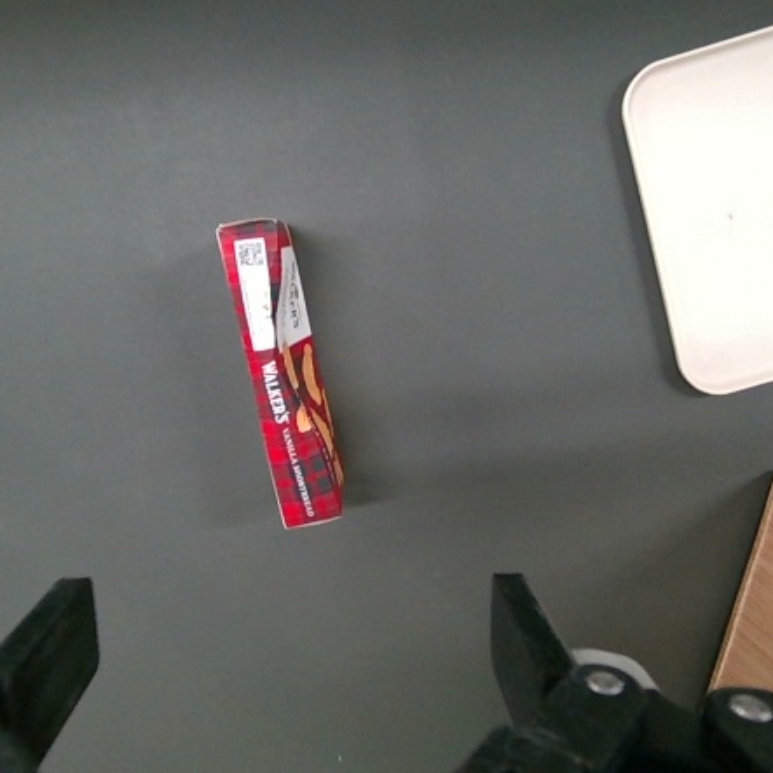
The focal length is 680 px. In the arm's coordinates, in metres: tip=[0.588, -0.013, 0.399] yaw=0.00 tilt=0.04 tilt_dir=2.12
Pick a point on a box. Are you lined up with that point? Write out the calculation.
Box: at (285, 372)
Going straight down, the gripper lands at: (330, 363)
Offset right in the image: about -0.028 m
Offset up in the image: about 0.007 m
Image right, in the arm's axes = (cos(yaw), sin(yaw)) = (cos(0.00), sin(0.00)) = (1.000, 0.000)
Image up, in the arm's axes = (-sin(yaw), cos(yaw)) = (0.000, 1.000)
Move = offset right * image right + offset up * image up = -0.028 * (1.000, 0.000) + 0.007 * (0.000, 1.000) = (-0.028, 0.007) m
New position = tip + move = (0.588, -0.013) + (-0.028, 0.007) = (0.560, -0.006) m
Length of the move = sqrt((-0.028)^2 + 0.007^2) = 0.029 m
Lined up (within 0.02 m)? 0.029 >= 0.02, so no
